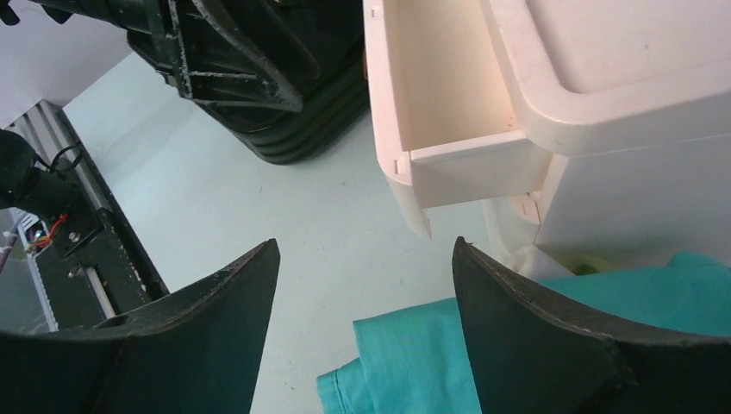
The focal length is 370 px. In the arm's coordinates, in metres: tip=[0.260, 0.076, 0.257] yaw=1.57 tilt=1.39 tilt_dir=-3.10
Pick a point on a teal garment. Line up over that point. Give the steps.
Teal garment: pixel (409, 374)
Going straight down, the gripper lands at: (427, 339)
Error right in the image ≈ 0.004 m
Error up in the image ≈ -0.041 m
Image right, in the arm's axes = (cos(yaw), sin(yaw)) = (cos(1.57), sin(1.57)) = (0.001, 1.000)
Image up, in the arm's axes = (-sin(yaw), cos(yaw)) = (-1.000, 0.001)
Move = error right · image right + error up · image up = 0.004 · (0.001, 1.000) + (-0.041) · (-1.000, 0.001) = (0.041, 0.004) m
New position = tip + move = (0.260, 0.076) + (0.041, 0.004) = (0.301, 0.080) m
Length of the move = √(0.041² + 0.004²) = 0.041 m
Already lined up (within 0.02 m)? 0.041 ≥ 0.02, so no
